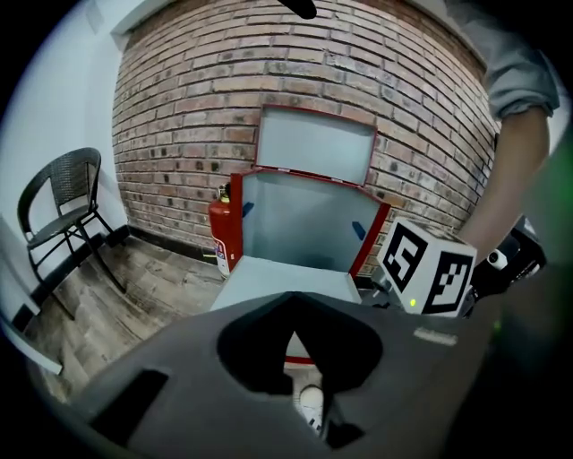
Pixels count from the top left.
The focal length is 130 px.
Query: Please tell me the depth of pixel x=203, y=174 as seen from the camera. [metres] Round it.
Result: Close to 0.45 m.
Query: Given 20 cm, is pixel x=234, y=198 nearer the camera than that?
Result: no
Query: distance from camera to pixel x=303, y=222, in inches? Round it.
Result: I'd estimate 19 in.
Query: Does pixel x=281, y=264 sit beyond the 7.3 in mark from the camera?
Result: yes
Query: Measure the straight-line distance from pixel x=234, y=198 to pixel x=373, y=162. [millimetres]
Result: Looks like 444 mm.
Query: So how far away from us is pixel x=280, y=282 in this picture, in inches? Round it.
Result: Close to 11 in.
